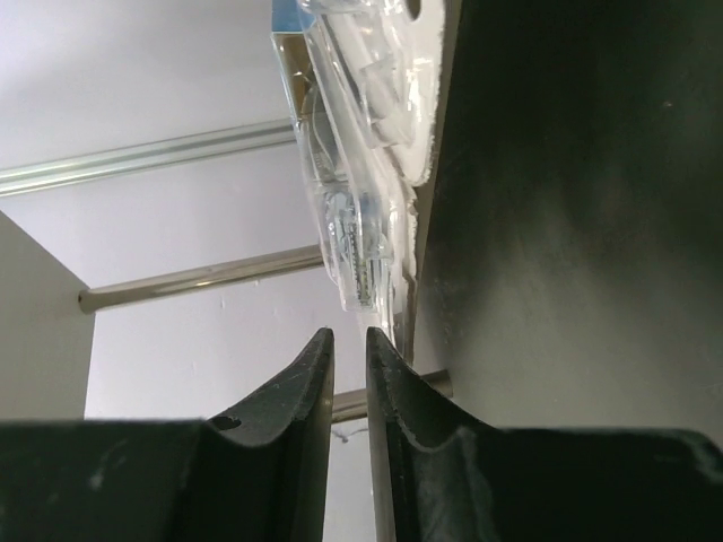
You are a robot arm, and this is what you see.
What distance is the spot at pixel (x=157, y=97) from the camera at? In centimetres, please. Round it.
53
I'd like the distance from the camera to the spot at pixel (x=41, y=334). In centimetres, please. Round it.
37
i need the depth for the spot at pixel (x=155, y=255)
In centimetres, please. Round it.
65
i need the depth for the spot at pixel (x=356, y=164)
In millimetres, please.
137
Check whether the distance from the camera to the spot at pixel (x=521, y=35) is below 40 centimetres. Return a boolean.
true
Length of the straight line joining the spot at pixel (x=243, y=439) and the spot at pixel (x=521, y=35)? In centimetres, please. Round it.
16
